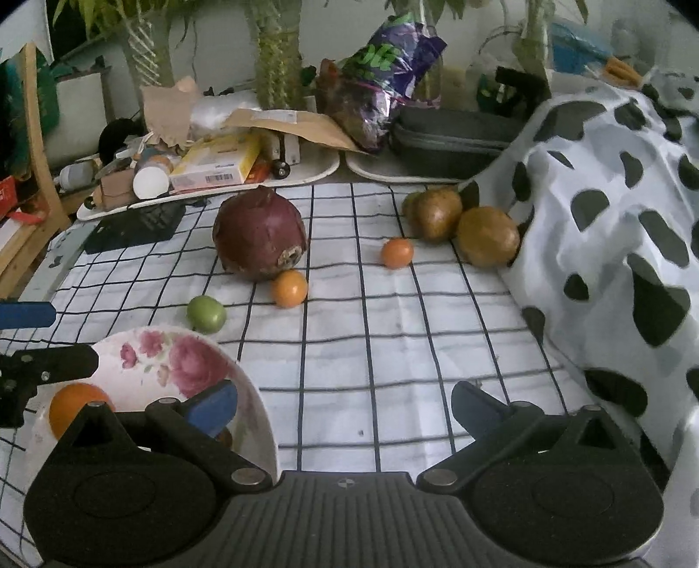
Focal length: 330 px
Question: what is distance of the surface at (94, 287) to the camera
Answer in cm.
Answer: Approximately 29.0 cm

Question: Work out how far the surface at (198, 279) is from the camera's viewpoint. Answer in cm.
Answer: Approximately 28.6 cm

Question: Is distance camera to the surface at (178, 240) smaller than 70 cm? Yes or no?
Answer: Yes

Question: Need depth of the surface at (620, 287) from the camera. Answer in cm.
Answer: Approximately 18.4 cm

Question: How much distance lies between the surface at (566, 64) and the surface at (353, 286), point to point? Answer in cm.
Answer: Approximately 96.4 cm

